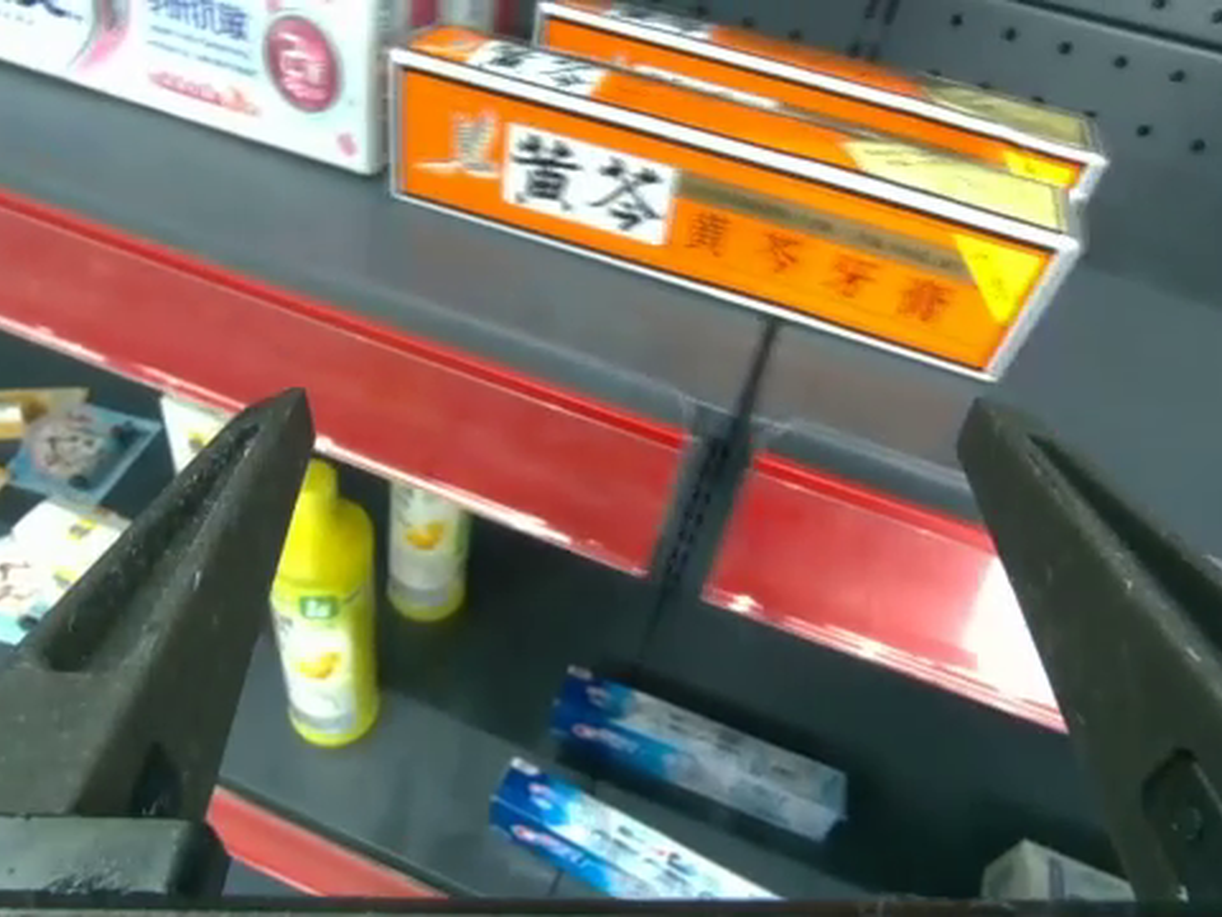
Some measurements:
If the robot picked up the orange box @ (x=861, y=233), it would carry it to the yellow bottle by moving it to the left in the frame.
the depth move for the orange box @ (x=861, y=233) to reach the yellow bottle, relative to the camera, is farther
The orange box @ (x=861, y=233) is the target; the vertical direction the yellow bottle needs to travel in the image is up.
